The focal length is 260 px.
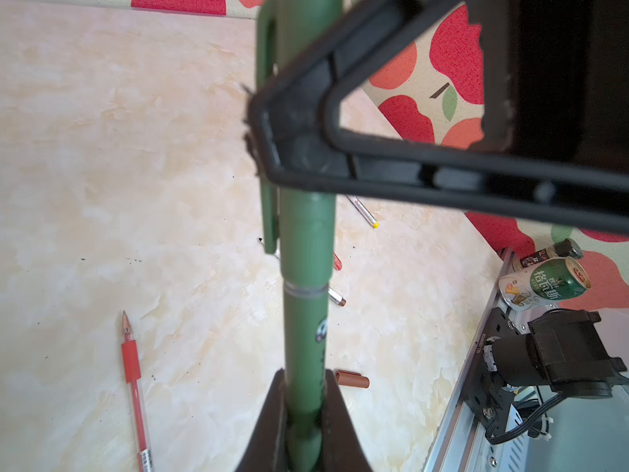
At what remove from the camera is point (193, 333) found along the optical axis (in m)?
0.249

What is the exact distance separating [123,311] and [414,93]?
0.694 metres

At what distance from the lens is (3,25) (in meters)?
0.284

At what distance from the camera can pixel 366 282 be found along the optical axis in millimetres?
384

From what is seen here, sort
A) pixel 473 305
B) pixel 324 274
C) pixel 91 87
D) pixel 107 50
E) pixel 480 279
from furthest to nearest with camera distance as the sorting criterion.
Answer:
pixel 480 279 > pixel 473 305 > pixel 107 50 > pixel 91 87 > pixel 324 274

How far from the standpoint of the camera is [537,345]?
0.360m

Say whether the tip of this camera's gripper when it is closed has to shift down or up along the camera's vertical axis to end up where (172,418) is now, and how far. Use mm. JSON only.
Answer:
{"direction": "down", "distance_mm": 92}

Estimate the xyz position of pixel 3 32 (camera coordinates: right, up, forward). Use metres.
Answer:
(-0.357, 0.219, 0.281)

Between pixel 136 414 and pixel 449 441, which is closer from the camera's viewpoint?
pixel 136 414

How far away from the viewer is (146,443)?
0.664 ft

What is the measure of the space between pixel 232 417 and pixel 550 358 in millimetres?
381

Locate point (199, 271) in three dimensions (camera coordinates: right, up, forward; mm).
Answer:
(-123, -35, 276)

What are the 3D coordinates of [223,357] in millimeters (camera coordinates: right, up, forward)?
(-89, -109, 254)

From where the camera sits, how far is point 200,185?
0.320 metres

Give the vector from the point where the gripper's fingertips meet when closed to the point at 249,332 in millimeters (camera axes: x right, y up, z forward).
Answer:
(-63, -45, 180)

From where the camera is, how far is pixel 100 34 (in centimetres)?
34.5

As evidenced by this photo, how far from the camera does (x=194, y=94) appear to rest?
379mm

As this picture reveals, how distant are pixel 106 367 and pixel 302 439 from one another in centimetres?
21.8

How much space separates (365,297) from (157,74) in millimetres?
415

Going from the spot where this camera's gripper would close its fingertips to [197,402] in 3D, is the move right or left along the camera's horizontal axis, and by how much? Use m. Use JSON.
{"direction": "left", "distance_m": 0.098}

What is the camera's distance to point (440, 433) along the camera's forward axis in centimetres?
33.5

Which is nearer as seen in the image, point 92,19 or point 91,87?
point 91,87

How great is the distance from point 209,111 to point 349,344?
358mm

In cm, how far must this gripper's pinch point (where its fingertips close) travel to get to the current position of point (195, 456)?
19.1

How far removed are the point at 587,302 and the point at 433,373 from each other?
1.553 ft

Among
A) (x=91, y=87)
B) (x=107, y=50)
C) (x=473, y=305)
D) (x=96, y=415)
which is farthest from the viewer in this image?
(x=473, y=305)

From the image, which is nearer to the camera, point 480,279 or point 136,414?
point 136,414
